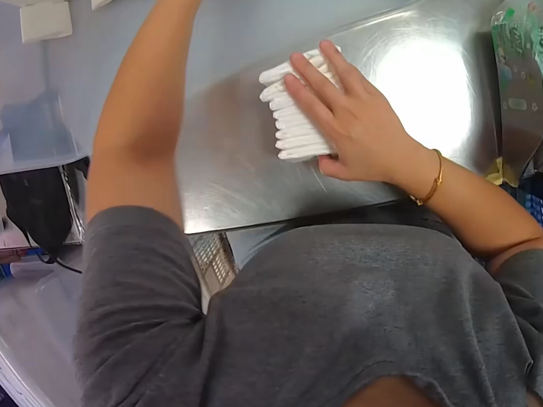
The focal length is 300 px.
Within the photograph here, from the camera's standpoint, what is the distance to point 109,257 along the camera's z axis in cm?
18.4

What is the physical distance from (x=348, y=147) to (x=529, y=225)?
22.5cm

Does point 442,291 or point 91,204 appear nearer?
point 442,291

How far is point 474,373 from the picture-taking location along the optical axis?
0.457ft

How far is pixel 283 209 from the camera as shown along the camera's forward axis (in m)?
0.44

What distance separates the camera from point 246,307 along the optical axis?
20.7 cm

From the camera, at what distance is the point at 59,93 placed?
0.45 meters

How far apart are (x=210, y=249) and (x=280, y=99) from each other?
749 millimetres

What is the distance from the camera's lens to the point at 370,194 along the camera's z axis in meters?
0.41

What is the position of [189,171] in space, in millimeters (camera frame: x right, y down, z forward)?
(-128, -49, 454)

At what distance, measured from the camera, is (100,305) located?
0.540ft

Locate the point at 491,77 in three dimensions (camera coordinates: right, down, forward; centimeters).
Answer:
(33.9, -18.9, 34.2)

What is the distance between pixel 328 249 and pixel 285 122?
15.4cm

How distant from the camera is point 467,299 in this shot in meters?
0.19

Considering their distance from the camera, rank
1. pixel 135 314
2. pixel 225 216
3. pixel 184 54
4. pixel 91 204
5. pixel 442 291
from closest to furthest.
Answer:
pixel 135 314 → pixel 442 291 → pixel 91 204 → pixel 184 54 → pixel 225 216

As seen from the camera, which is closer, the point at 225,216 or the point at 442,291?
the point at 442,291

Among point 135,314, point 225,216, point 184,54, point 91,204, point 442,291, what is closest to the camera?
point 135,314

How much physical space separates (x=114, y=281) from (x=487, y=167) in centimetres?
48.5

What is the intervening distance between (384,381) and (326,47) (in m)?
0.31

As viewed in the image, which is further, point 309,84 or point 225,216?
point 225,216

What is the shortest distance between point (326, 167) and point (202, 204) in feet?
0.70

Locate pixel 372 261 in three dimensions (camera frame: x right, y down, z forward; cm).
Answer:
(8.4, 5.0, 24.1)

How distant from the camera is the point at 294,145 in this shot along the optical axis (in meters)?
0.33
